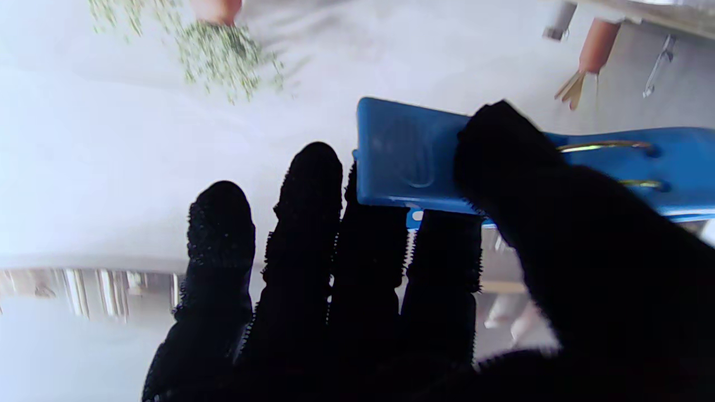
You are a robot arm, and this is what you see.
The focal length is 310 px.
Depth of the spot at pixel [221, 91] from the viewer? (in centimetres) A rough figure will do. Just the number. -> 56
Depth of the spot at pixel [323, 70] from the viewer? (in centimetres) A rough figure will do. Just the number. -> 58
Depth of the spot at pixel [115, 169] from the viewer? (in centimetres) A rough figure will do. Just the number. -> 58
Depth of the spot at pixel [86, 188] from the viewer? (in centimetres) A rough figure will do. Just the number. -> 59
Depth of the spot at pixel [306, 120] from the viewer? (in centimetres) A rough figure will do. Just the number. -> 61
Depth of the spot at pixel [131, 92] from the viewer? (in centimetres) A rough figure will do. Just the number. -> 54
